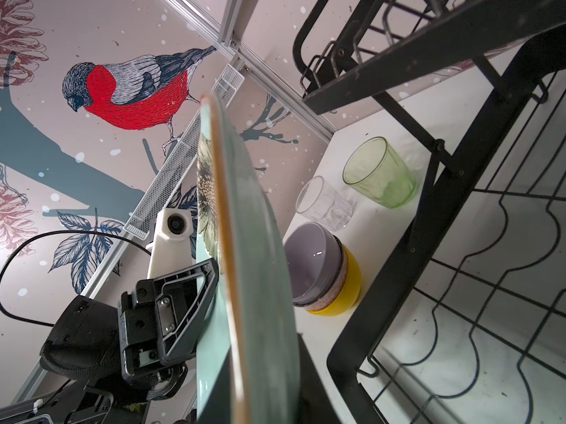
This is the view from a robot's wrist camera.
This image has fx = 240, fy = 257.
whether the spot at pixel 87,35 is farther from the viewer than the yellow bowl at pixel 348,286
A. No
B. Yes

B

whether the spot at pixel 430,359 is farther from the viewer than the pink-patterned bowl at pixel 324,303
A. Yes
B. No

B

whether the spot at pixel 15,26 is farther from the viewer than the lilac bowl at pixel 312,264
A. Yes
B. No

A

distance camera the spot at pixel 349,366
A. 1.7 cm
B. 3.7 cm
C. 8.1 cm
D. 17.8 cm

C

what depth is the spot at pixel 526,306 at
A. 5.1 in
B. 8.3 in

B

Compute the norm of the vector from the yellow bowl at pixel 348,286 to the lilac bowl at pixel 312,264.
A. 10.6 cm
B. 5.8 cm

B

